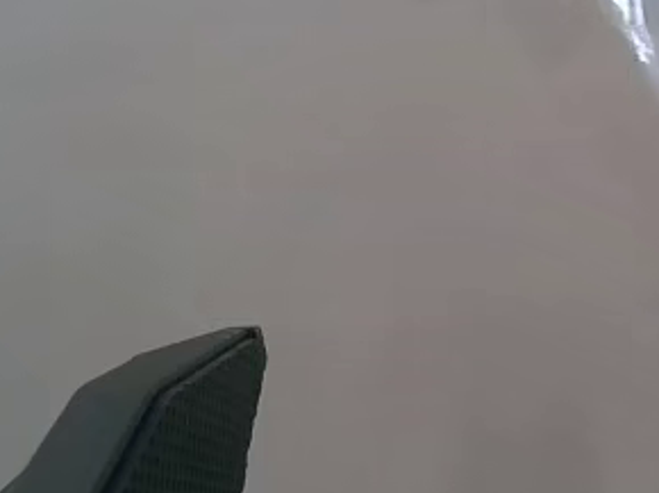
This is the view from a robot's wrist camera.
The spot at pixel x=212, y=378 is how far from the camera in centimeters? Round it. 9cm
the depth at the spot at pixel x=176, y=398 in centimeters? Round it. 8cm
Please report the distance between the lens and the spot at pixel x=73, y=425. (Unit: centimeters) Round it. 8cm
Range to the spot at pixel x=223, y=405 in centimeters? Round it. 9cm
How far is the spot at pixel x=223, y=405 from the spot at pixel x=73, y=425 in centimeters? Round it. 2cm
